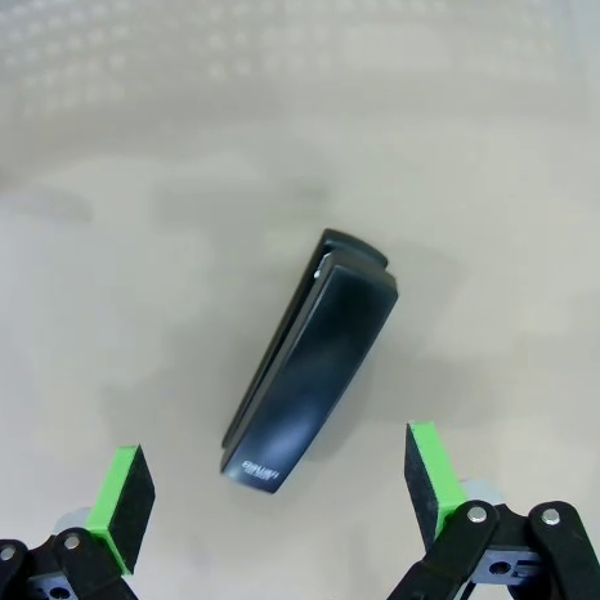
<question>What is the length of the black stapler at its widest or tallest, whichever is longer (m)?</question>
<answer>My estimate is 0.119 meters.</answer>
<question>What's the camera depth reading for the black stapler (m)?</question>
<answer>0.162 meters or so.</answer>
